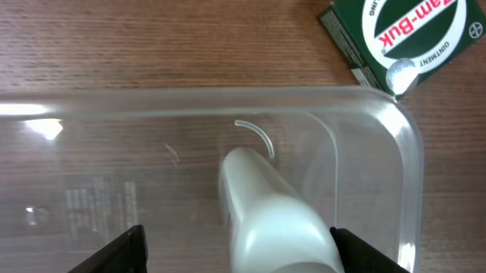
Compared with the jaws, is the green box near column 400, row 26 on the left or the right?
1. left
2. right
2. right

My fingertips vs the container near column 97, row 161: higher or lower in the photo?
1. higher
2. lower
2. lower

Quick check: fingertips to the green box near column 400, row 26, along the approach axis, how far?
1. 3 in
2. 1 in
1. 3 in

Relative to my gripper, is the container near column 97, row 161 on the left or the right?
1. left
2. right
1. left

